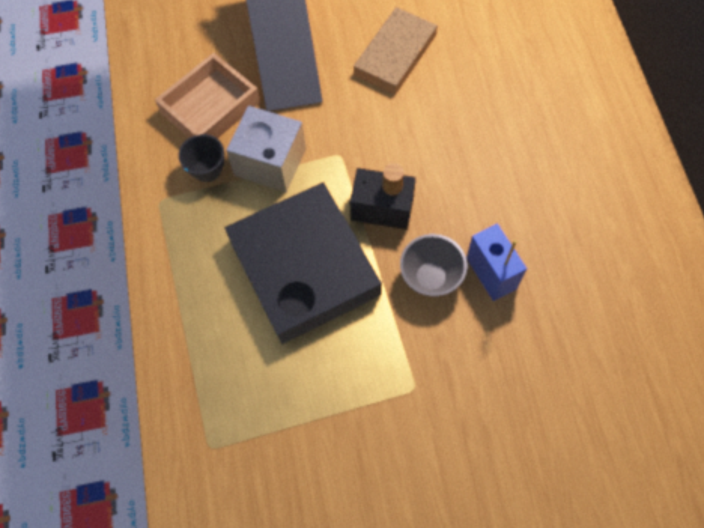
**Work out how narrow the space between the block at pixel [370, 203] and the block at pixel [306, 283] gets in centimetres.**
~1.4 cm.

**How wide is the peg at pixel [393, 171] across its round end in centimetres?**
~2.7 cm.

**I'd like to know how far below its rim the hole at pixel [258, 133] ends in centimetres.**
~0.9 cm.

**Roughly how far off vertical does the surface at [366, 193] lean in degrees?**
~90°.

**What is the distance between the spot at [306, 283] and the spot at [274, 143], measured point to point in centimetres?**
~20.4 cm.

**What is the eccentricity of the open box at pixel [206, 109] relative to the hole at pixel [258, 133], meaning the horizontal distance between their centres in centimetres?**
~12.8 cm.

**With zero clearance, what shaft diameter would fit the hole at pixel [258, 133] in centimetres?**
~3.9 cm.

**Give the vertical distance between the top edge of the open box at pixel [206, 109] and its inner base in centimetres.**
~2.9 cm.

